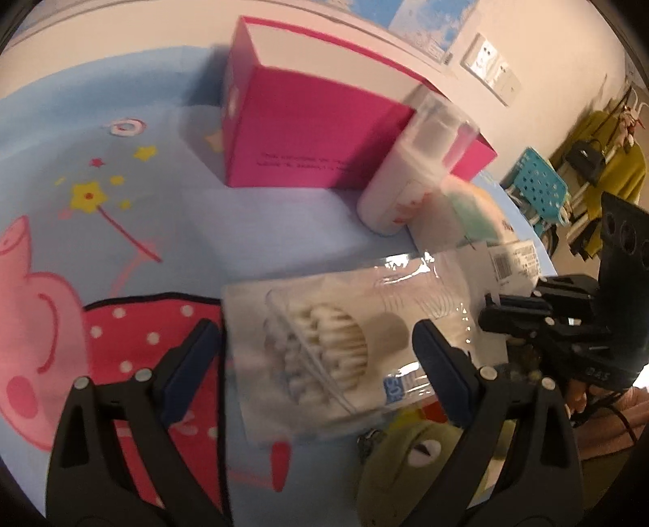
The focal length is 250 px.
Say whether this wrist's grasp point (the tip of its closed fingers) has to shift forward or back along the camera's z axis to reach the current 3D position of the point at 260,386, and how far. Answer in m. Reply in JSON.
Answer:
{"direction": "back", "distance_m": 0.026}

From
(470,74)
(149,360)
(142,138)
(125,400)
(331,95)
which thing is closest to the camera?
(125,400)

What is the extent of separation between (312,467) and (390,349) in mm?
72

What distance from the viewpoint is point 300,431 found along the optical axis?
0.319ft

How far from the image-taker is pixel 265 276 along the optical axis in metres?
0.140

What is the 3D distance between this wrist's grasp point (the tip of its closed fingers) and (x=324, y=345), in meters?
0.022

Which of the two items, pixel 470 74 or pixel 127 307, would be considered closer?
pixel 127 307

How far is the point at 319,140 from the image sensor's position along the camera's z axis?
0.510 feet

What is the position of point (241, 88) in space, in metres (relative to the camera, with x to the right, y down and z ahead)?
(-0.045, -0.103, 0.123)

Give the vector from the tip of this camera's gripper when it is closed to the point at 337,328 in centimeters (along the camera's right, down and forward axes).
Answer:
(1.1, -0.1, -1.7)

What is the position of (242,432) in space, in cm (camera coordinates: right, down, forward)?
(-3.3, 8.0, 8.8)

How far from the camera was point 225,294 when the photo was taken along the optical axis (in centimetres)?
12.4

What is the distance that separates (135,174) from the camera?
142 mm

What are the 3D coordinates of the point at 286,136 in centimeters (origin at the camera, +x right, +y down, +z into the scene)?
(-1.8, -7.6, 14.4)

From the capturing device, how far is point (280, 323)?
117 mm

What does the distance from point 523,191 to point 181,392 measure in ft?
3.502

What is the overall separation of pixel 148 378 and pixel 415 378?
12.1 centimetres

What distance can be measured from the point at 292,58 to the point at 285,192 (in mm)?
188

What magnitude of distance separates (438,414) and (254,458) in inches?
4.38

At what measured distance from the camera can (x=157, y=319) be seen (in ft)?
0.336

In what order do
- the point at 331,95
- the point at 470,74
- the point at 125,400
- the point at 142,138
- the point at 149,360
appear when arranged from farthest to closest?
the point at 470,74 > the point at 142,138 > the point at 331,95 > the point at 149,360 > the point at 125,400

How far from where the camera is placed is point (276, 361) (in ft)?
0.366

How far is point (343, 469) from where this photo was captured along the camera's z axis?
90 mm

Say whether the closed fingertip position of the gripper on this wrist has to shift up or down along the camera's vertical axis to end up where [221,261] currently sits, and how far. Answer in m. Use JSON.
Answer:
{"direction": "up", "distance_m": 0.031}

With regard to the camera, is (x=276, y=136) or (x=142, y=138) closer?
(x=276, y=136)

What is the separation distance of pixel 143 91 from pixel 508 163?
40.01 inches

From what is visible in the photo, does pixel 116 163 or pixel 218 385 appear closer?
pixel 218 385
